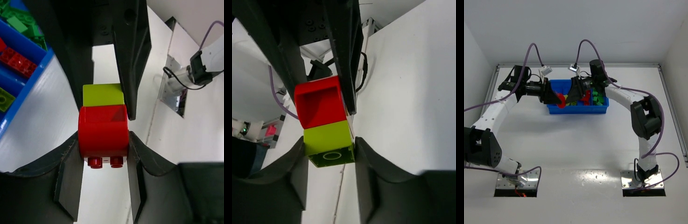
The real-world distance between pixel (232,171) and the yellow-green brick at pixel (327,140) is approximately 1001 millimetres.
Ranking pixel (320,93) and pixel (377,154) by depth, the farther comes out as pixel (320,93).
In this image, pixel (232,171) is behind pixel (451,117) by roughly 577 millimetres.
From the lens, the yellow-green brick at pixel (327,140) is about 124 millimetres away.
From the camera's viewpoint, the farther of pixel (432,32) and pixel (374,210) is pixel (432,32).
The depth of pixel (452,122) is 320 millimetres.
The segment joining pixel (320,93) and pixel (432,32) has a length of 417 millimetres.
